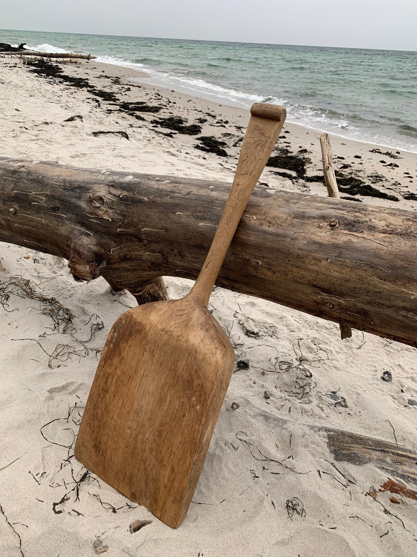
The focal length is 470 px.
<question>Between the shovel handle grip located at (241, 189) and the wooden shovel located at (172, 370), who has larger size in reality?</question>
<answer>The wooden shovel</answer>
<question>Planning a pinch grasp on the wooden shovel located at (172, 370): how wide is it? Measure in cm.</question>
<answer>25.9 centimeters</answer>
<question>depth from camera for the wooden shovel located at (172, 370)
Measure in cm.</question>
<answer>93.4 centimeters</answer>
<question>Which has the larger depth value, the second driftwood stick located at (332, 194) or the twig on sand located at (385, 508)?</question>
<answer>The second driftwood stick</answer>
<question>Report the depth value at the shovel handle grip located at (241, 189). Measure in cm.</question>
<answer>104.8 centimeters</answer>
